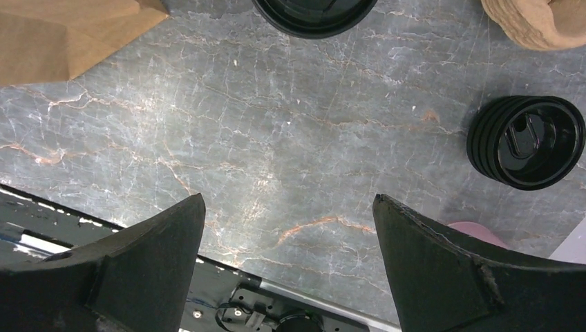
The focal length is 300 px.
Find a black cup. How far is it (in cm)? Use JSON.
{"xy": [526, 140], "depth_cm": 29.3}
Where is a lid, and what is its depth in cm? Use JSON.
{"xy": [308, 19], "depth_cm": 17.5}
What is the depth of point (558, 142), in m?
0.29
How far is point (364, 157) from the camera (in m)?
0.33
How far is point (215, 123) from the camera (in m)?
0.31
